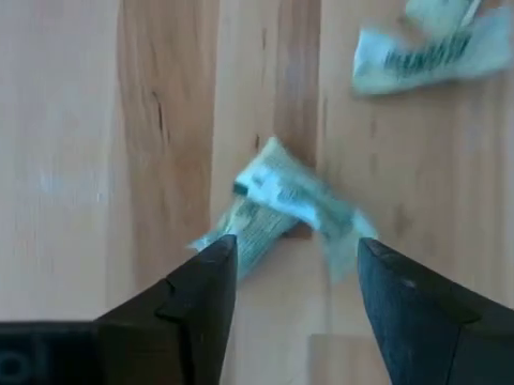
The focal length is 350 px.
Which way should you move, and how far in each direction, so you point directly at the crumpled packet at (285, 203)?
0.5 cm left / 0.7 cm up
